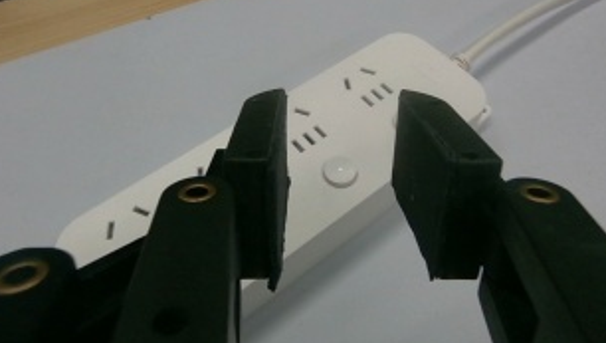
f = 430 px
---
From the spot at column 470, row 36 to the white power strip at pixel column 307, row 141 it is 6.0 inches.
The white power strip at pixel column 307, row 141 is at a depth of 7.6 inches.
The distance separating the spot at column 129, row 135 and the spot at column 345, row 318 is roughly 5.9 inches.
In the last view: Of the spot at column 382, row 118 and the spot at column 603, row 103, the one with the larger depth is the spot at column 603, row 103.
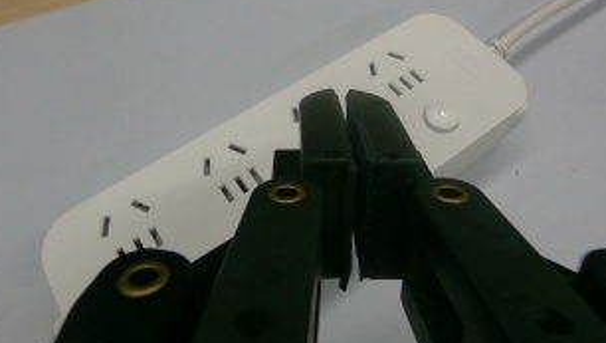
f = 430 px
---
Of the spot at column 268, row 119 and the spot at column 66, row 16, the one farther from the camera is the spot at column 66, row 16.
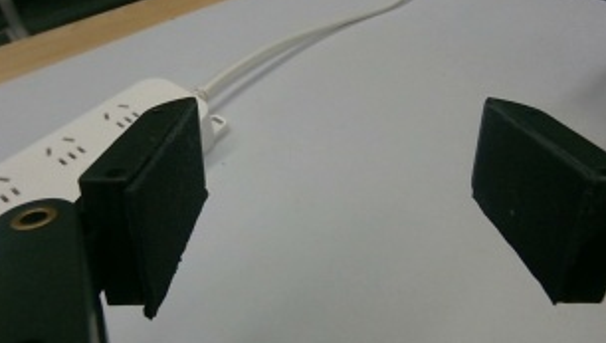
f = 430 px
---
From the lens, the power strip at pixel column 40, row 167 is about 10.1 inches away.
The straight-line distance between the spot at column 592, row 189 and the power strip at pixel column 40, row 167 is 10.9 inches.
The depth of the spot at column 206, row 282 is 9.8 inches.
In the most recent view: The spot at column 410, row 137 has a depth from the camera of 12.9 inches.
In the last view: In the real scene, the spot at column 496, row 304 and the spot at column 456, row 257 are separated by 1.3 inches, point to point.
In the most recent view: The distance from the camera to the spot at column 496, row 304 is 9.4 inches.
